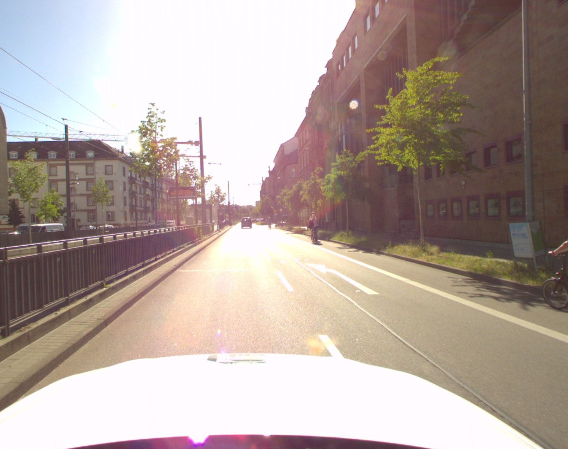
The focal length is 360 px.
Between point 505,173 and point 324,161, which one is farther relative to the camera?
point 324,161

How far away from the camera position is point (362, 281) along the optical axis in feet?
29.7

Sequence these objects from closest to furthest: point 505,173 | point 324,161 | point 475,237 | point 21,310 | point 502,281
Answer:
point 21,310
point 502,281
point 505,173
point 475,237
point 324,161

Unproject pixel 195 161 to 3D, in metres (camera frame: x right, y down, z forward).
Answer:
(-6.51, -4.48, 25.06)

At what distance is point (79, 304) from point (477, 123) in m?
16.5

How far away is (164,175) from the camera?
550 inches

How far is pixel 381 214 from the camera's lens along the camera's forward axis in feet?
96.2

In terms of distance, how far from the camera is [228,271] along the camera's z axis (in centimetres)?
1042

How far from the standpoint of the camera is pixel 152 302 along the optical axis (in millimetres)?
6384

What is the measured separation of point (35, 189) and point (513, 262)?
81.6ft

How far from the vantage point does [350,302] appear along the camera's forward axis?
22.7 feet

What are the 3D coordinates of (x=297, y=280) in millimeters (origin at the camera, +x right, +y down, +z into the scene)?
(257, 1377, 9083)

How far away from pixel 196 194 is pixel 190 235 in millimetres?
8196

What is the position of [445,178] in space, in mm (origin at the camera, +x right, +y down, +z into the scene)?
(7665, -2201, 18738)

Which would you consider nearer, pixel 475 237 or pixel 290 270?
pixel 290 270

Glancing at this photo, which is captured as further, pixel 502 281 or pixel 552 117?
pixel 552 117

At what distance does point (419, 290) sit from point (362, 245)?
36.0ft

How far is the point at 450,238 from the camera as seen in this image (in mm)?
18595

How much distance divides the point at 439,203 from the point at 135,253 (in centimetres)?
1592

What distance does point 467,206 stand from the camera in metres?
17.1

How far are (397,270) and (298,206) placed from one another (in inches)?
1248

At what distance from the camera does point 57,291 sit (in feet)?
15.0

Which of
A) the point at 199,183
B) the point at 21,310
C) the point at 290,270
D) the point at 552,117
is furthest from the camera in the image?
the point at 199,183
